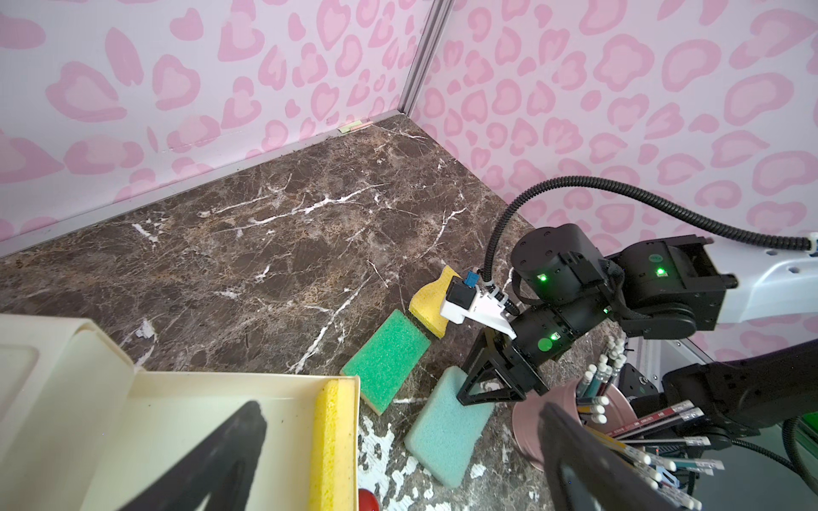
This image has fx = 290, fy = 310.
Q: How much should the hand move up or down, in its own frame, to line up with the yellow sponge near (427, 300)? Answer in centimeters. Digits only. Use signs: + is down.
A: 16.8
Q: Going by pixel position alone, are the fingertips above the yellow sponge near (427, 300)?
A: no
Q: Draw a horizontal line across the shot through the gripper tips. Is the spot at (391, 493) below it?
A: yes
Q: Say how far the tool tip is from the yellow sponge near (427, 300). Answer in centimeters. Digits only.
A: 34.3
